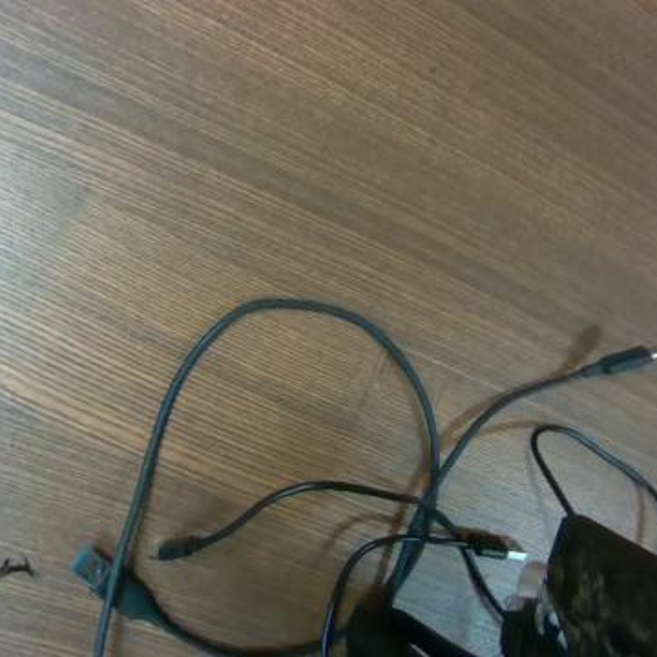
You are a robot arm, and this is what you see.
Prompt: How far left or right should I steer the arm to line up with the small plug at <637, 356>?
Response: 209 mm right

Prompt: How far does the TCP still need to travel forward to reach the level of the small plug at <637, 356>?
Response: 228 mm

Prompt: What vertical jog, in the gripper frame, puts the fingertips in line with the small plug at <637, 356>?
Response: 91 mm down

